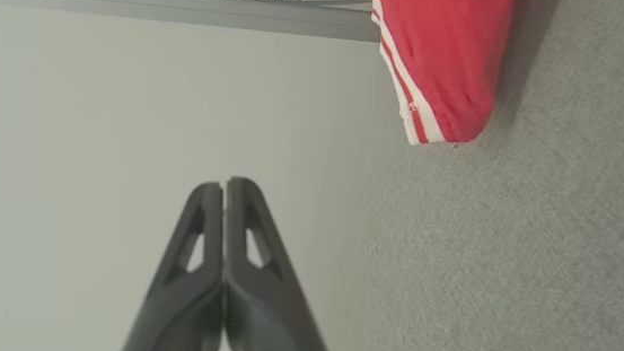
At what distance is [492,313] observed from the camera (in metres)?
0.256

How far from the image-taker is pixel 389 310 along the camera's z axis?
37.5 cm

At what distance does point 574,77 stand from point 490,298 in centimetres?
10.0

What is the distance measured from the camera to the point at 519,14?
0.239m

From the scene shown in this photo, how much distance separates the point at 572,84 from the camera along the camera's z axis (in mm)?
212

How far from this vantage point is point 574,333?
211mm

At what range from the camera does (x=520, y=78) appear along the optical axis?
0.241 meters

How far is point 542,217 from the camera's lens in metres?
0.227

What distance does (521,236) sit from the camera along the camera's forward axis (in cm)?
23.9

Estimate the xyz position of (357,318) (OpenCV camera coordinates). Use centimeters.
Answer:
(3.1, 10.5, 44.1)

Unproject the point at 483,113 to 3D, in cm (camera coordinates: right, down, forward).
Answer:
(6.9, -2.6, 24.0)

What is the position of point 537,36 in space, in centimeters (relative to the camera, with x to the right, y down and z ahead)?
(8.8, -5.5, 22.9)

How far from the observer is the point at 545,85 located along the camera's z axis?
226 mm
